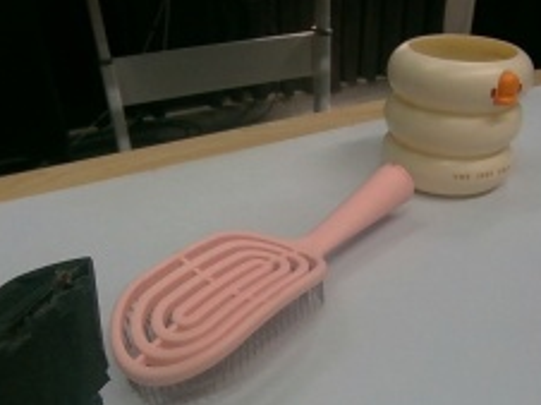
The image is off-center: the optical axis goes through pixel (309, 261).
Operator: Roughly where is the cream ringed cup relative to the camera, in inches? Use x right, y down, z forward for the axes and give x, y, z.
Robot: (4.0, -4.1, 13.8)
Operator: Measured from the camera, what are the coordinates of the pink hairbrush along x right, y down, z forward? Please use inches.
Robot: (-1.2, 0.6, 9.8)
